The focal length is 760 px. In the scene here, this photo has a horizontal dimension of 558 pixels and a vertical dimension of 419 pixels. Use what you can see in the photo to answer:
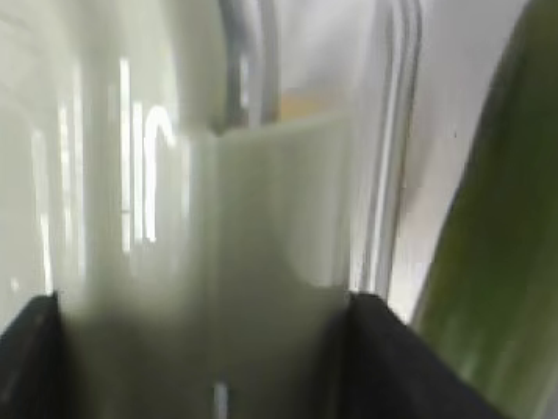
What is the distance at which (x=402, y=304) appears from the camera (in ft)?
0.906

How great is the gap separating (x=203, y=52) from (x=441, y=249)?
0.479ft

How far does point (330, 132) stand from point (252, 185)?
1.3 centimetres

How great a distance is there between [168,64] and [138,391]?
0.043 m

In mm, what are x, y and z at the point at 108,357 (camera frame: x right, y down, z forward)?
(-23, 20, 102)

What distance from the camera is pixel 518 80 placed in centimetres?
20.1

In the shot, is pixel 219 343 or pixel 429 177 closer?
pixel 219 343

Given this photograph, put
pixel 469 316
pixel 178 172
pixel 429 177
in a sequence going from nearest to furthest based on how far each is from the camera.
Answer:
pixel 178 172 < pixel 469 316 < pixel 429 177

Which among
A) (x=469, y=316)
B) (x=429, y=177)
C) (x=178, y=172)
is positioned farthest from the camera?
(x=429, y=177)

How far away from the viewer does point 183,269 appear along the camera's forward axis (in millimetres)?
94

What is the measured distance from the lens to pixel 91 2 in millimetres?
97

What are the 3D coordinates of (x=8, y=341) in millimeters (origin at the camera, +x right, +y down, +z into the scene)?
(-35, 17, 97)

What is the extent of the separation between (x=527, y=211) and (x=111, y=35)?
5.36 inches

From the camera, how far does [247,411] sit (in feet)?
0.335

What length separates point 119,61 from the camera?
95 mm

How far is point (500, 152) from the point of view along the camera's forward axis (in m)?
0.204

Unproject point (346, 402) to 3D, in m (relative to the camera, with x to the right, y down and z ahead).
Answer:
(0.009, 0.027, 0.108)

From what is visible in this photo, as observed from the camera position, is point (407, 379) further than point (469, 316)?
No

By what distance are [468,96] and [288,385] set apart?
17.4 centimetres

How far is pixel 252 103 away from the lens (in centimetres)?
9.3

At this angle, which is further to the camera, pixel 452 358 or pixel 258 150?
pixel 452 358

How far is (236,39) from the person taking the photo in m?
0.092

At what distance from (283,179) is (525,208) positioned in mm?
123
